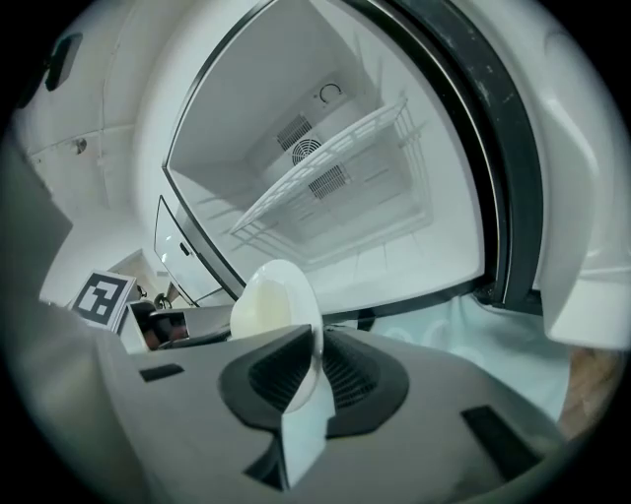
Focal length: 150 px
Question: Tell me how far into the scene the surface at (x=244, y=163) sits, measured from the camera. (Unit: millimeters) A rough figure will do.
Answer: 362 millimetres

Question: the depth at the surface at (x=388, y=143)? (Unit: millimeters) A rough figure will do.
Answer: 240 millimetres

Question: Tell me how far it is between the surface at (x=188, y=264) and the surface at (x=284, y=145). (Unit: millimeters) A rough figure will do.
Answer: 1361 millimetres

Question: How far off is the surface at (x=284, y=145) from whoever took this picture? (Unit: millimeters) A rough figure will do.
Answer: 312 millimetres

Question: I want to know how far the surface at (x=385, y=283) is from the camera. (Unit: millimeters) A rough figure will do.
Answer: 219 millimetres

